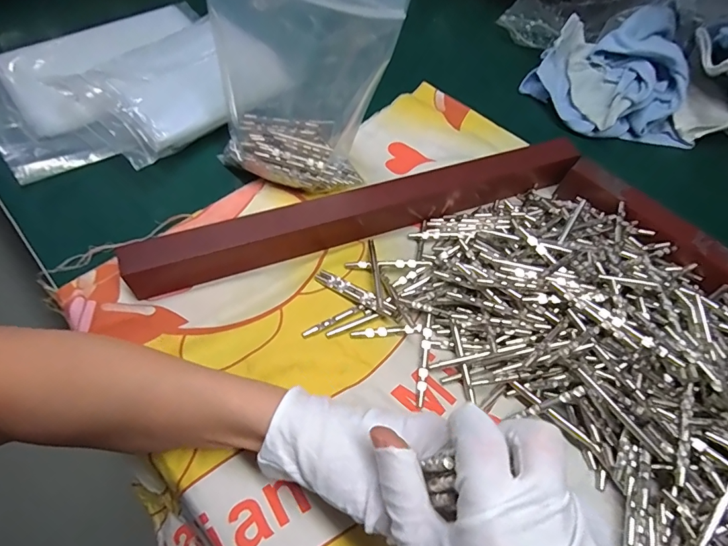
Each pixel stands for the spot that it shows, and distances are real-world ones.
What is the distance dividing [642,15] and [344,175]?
37.4 cm

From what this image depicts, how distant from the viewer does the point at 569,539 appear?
0.506 feet

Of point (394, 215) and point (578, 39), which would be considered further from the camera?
point (578, 39)

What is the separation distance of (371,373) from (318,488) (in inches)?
4.06

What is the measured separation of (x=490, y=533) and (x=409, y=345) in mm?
170

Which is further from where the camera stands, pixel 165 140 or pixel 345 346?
pixel 165 140

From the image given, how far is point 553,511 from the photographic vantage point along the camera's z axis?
0.157 meters

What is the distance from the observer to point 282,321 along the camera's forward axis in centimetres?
31.3

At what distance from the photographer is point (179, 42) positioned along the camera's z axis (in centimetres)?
41.7

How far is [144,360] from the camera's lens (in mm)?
236

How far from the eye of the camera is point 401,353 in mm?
312

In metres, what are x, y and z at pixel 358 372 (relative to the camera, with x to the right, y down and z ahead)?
(-0.004, 0.071, 0.299)

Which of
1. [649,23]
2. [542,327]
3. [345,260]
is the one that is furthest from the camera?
[649,23]

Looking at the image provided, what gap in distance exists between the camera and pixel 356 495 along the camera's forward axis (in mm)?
202

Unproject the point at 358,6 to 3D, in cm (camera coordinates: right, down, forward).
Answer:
(-0.4, -17.0, 26.7)

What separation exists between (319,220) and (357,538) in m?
0.214

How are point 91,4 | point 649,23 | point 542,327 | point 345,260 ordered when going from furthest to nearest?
1. point 91,4
2. point 649,23
3. point 345,260
4. point 542,327

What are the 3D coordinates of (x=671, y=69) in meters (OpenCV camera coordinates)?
(0.319, -0.212, 0.448)

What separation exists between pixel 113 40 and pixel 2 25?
190 millimetres

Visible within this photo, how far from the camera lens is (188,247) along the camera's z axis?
29.2 centimetres

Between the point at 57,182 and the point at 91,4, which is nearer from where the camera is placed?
the point at 57,182

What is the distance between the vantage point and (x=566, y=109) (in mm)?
479

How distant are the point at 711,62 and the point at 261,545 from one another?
0.585 m
